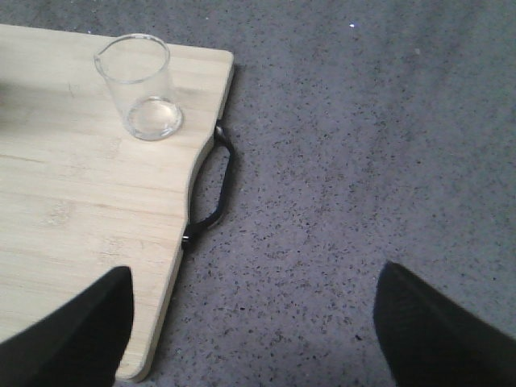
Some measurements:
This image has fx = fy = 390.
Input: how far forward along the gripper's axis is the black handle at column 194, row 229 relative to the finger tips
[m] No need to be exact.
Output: Approximately 0.14 meters.
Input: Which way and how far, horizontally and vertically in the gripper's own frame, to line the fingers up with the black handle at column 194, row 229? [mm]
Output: Left by 43 millimeters / down by 49 millimeters.
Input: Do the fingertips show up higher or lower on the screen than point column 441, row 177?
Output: Lower.
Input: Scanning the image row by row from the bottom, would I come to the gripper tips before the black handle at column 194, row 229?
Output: Yes.
